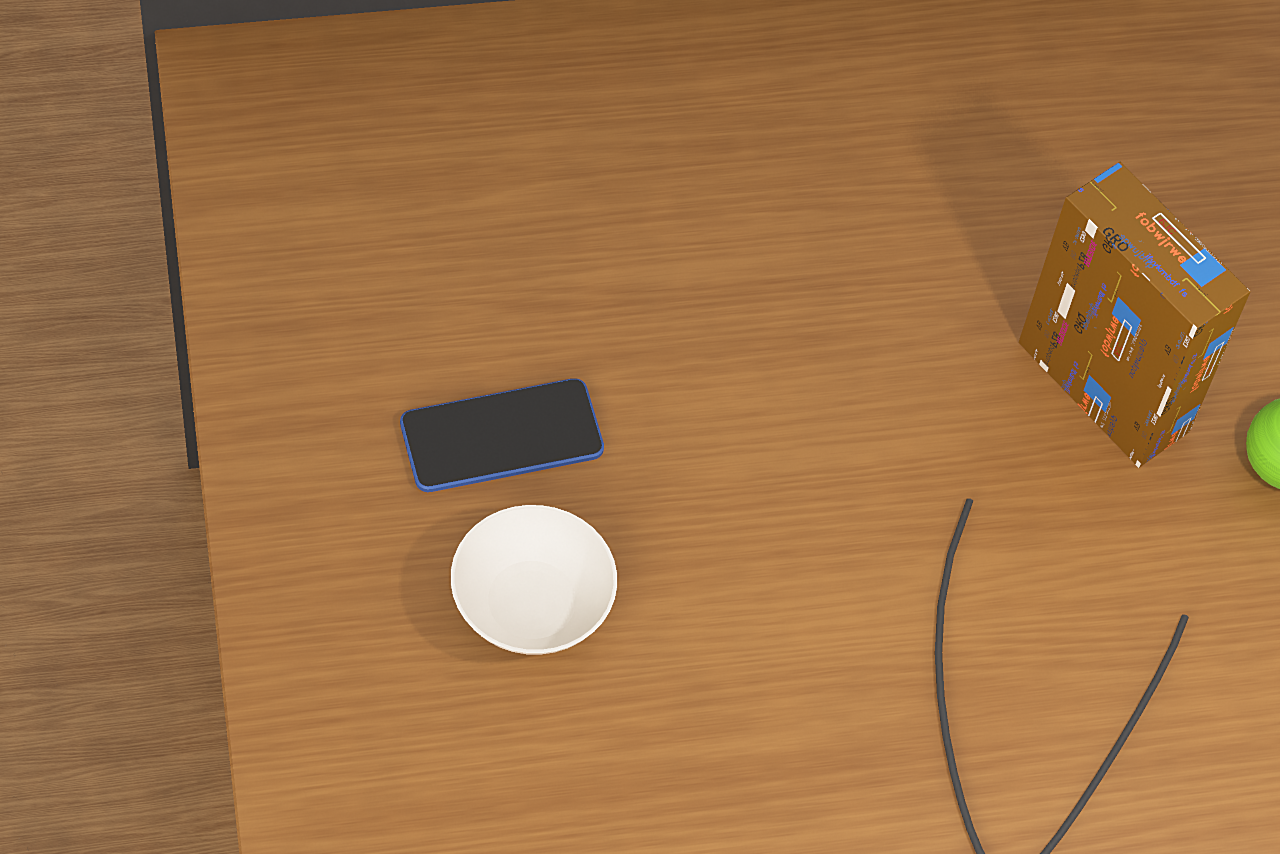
How far does the box @ x=1131, y=314 lie from the point of view of this shot (m)? Just the number.

2.6

Camera distance of the bowl @ x=533, y=579 (m)? Just the number.

2.6

What's the distance from my viewpoint to the phone @ x=501, y=435 (m)? Just the number.

2.7

